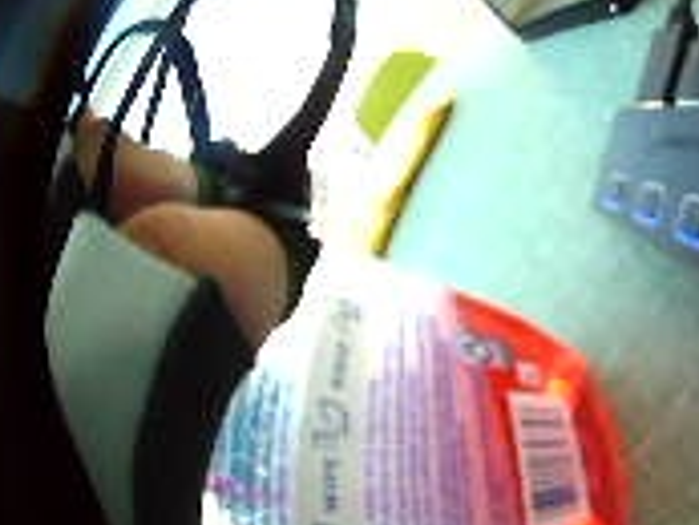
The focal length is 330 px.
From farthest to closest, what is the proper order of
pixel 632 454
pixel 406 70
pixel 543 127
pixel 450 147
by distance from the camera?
pixel 406 70, pixel 450 147, pixel 543 127, pixel 632 454

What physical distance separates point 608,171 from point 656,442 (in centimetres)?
9.3

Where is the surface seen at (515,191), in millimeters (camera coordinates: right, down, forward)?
(87, -39, 162)

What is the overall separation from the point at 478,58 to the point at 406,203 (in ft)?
0.683

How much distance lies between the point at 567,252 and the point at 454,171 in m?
0.158

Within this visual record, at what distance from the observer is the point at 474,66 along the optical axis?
0.346m

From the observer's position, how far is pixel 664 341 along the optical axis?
0.061 m

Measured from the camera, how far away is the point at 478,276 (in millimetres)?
172

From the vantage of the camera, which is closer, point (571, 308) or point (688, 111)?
point (688, 111)

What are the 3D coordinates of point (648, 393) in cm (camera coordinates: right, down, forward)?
(8.2, 4.3, 6.4)

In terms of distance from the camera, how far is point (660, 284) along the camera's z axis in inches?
2.57

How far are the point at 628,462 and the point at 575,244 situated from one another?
3.43 inches

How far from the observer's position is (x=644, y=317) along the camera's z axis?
0.228ft

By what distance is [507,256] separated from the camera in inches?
5.97

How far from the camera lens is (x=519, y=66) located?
22.7 cm

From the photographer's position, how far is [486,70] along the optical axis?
0.296 m

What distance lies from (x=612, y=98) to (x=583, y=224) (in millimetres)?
73

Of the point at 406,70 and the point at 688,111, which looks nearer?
the point at 688,111

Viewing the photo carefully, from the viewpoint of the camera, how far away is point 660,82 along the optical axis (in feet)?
0.184

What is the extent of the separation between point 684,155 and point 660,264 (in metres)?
0.039

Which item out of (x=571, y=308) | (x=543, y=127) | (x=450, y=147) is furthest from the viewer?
(x=450, y=147)

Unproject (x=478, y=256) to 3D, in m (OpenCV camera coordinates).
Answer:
(0.072, -0.003, 0.178)

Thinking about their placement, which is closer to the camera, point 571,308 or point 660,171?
point 660,171
